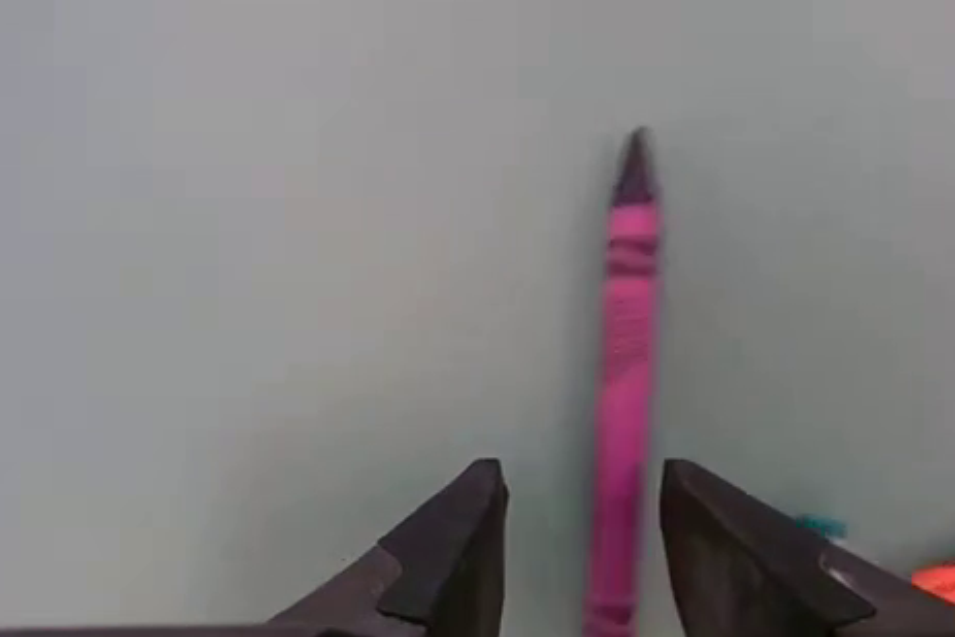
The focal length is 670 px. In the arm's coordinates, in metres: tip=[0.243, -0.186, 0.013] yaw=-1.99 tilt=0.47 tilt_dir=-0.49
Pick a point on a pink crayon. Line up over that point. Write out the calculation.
Pink crayon: pixel (619, 413)
Going straight down, the gripper lands at: (580, 492)
Offset right in the picture ≈ 0.006 m
Offset up in the picture ≈ 0.013 m
Picture right, in the arm's axes = (cos(yaw), sin(yaw)) = (cos(-1.99), sin(-1.99)) = (-0.407, -0.913)
Picture up, in the arm's axes = (-sin(yaw), cos(yaw)) = (0.913, -0.407)
Move = offset right × picture right + offset up × picture up = 0.006 × (-0.407, -0.913) + 0.013 × (0.913, -0.407) = (0.009, -0.011) m
Goal = tip + move = (0.243, -0.186) + (0.009, -0.011) = (0.252, -0.197) m
Distance to move = √(0.009² + (-0.011)²) = 0.014 m
Lined up before the move (within 0.02 m)? 0.014 < 0.02, so yes
